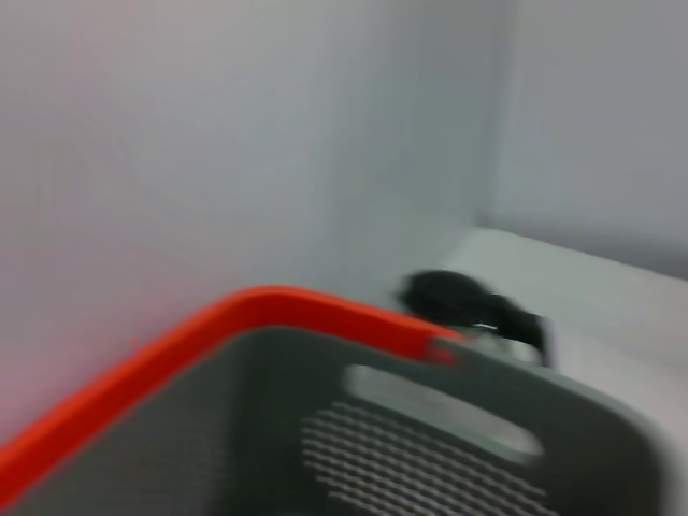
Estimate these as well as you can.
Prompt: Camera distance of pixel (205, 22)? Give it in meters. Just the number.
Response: 0.332

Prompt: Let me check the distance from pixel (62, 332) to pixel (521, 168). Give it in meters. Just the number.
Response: 0.675

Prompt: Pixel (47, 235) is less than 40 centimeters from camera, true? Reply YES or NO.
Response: YES

